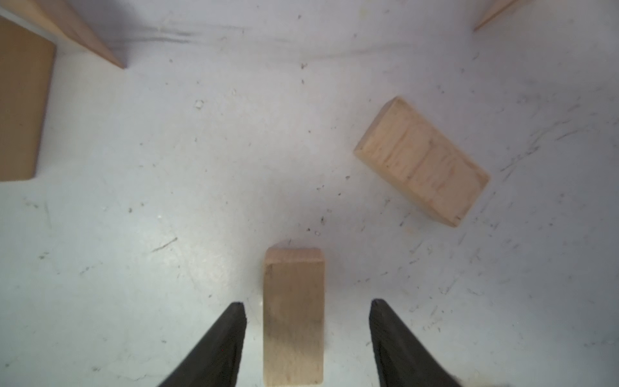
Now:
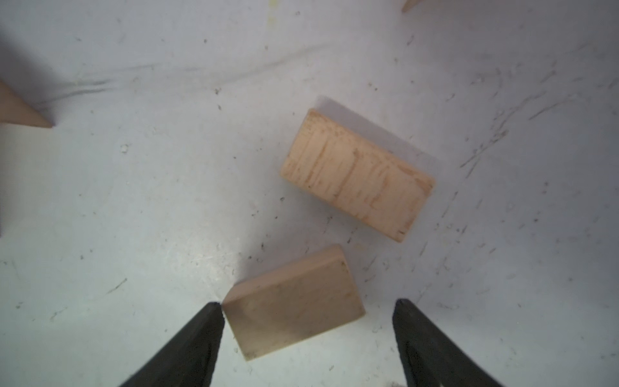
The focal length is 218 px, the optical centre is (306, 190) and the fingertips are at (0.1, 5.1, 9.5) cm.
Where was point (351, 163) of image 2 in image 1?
[426, 151]
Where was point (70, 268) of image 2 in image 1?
[114, 220]
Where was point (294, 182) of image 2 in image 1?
[374, 160]
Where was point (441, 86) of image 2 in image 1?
[494, 100]
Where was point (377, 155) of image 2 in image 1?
[448, 147]
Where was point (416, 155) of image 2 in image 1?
[468, 155]
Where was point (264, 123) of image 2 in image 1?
[342, 104]
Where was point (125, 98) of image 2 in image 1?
[209, 54]
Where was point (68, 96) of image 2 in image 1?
[147, 40]
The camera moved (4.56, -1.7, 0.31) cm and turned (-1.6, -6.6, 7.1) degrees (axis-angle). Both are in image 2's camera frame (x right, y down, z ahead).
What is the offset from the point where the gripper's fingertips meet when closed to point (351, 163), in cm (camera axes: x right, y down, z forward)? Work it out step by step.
In image 1: (426, 151)
Lens distortion: small
With the camera's turn undone = (426, 151) rotated by (1.6, 6.6, -7.1) degrees = (455, 124)
Shift in x = 455 − 351 = 104 px
Pixels from centre = 455 − 306 = 149 px
Depth = (focal length × move right − pixels from centre × move ahead) / shift = (218 × 4.56 − 149 × 0.31) / 104 = (994.08 − 46.19) / 104 = 947.89 / 104 = 9.1 cm
Right of the camera = (x − centre x) × depth / focal length = (351 − 306) × 9.1 / 218 = 1.9 cm
Down from the camera = (y − centre y) × depth / focal length = (163 − 190) × 9.1 / 218 = -1.1 cm
Offset = (right, down, depth) − fingertips = (1.9, -1.1, 9.1) − (0.1, 5.1, 9.5) = (1.8, -6.2, -0.4) cm
Would the fingertips close on that exact spot? no
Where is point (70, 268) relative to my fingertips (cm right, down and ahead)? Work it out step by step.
In image 1: (114, 220)
Lens distortion: small
With the camera's turn undone = (114, 220) rotated by (1.6, 6.6, -7.1) degrees = (160, 231)
Shift in x = 160 − 70 = 90 px
Pixels from centre = 160 − 306 = -146 px
Depth = (focal length × move right − pixels from centre × move ahead) / shift = (218 × 4.56 − (-146) × 0.31) / 90 = (994.08 − (-45.26)) / 90 = 1039.34 / 90 = 11.5 cm
Right of the camera ≈ -12.5 cm
Down from the camera ≈ 3.9 cm
Offset = (right, down, depth) − fingertips = (-12.5, 3.9, 11.5) − (0.1, 5.1, 9.5) = (-12.6, -1.2, 2.0) cm
Would the fingertips close on that exact spot? no
